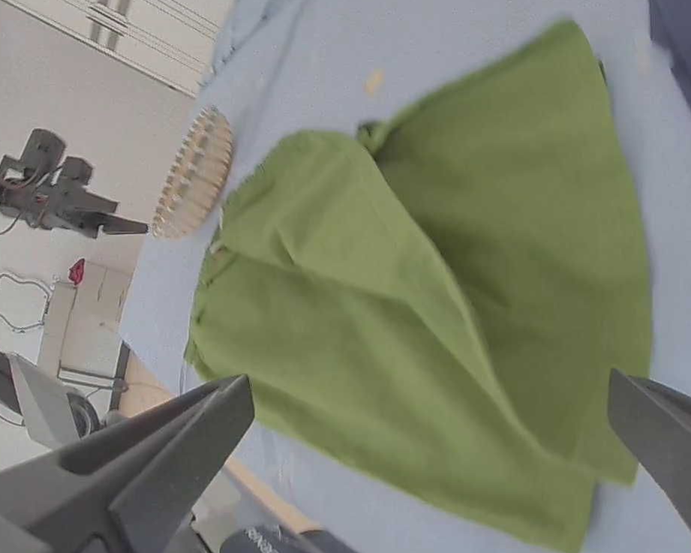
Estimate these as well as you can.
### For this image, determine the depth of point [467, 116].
25.8cm

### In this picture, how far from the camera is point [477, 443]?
20.4cm

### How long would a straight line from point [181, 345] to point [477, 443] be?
58.3cm

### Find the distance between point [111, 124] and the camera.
260.4cm

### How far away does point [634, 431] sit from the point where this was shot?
7.4cm

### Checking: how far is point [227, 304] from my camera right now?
47.0cm

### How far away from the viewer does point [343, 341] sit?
30.7cm

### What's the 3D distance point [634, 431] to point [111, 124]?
332.2cm

